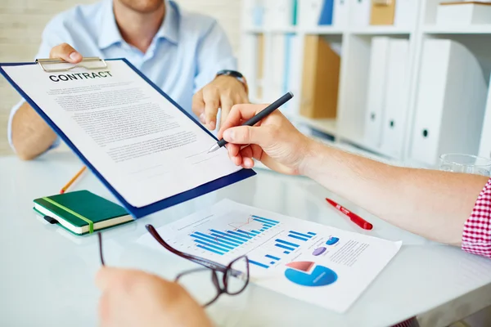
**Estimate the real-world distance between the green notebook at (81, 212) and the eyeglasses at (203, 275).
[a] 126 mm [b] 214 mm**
b

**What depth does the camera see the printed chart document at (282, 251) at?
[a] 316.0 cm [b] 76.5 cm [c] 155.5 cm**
b

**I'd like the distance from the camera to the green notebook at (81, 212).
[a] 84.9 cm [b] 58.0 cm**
a

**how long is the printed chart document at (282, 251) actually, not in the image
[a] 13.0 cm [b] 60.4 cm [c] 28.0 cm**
c

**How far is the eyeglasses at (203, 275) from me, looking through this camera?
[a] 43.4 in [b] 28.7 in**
b

